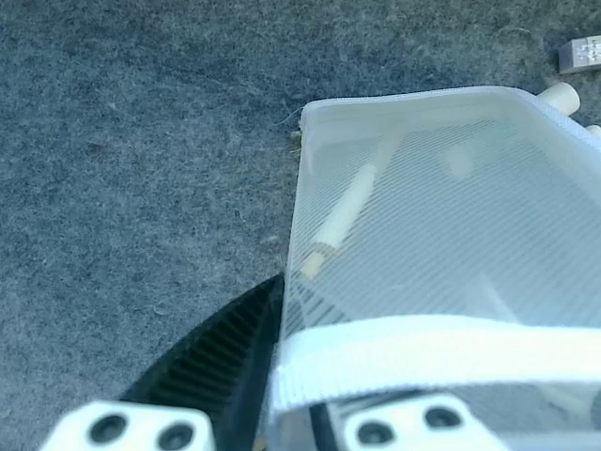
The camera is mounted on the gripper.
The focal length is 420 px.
> Point <238, 115> — depth?
A. 449 millimeters B. 262 millimeters C. 768 millimeters
B. 262 millimeters
> What distance separates point <45, 49> from the camera?
A. 265 millimeters B. 572 millimeters C. 122 millimeters
A. 265 millimeters
> From where this photo was taken, how far away is point <213, 74>?
A. 30 millimeters B. 261 millimeters C. 127 millimeters D. 62 millimeters
B. 261 millimeters
> So how far away from us is point <541, 21> in this picture?
A. 248 millimeters B. 384 millimeters
A. 248 millimeters
> Figure out whether point <509, 136> or point <305, 155> is nearer the camera.
A. point <305, 155> B. point <509, 136>
B. point <509, 136>
> Q: distance between point <305, 155> and point <45, 49>?
A. 176 millimeters B. 375 millimeters
A. 176 millimeters
> What's the range from the camera to point <3, 98>?
A. 151 millimeters B. 269 millimeters C. 480 millimeters
B. 269 millimeters
